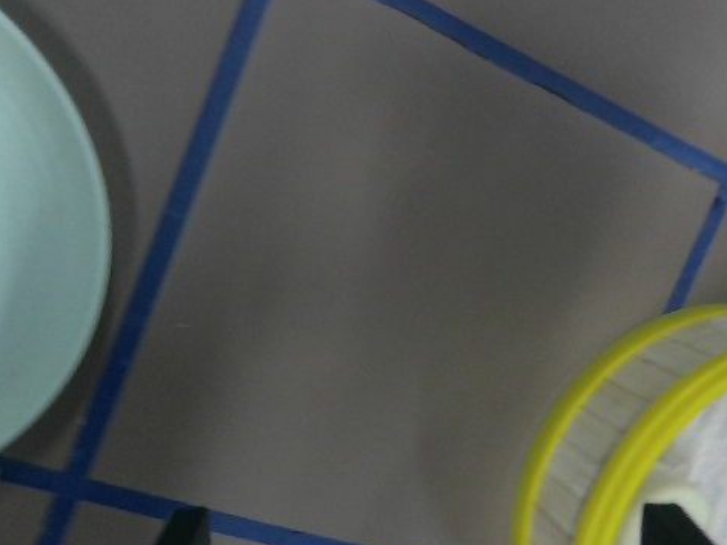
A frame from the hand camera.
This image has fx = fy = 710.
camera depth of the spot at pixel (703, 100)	13 in.
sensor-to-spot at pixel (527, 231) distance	13 in.
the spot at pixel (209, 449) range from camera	12 in.
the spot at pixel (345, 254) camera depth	12 in.
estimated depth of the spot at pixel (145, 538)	12 in.
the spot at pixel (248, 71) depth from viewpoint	11 in.
